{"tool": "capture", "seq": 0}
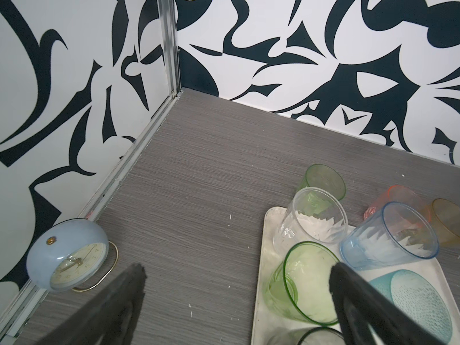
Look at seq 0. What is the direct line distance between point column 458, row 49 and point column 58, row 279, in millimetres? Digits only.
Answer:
866
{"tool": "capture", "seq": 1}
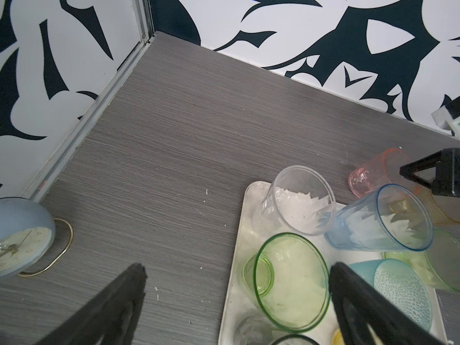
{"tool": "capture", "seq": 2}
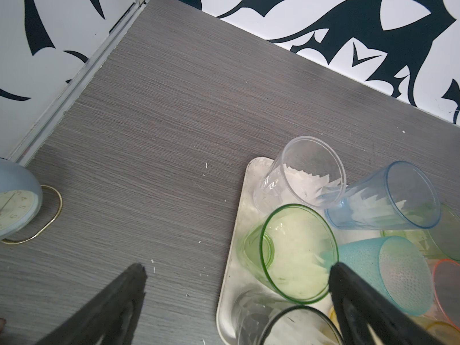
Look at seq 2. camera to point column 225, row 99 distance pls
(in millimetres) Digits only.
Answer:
395
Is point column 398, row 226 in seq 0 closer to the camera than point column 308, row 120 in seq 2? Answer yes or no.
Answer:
Yes.
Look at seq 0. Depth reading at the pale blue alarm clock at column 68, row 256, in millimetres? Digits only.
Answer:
257
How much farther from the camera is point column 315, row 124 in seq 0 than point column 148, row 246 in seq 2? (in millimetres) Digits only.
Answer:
338
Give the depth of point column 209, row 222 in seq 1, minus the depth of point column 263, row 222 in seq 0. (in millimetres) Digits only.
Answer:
-60
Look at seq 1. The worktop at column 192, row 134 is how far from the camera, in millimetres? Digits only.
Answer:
400
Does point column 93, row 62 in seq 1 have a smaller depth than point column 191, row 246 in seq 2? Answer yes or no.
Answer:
No.
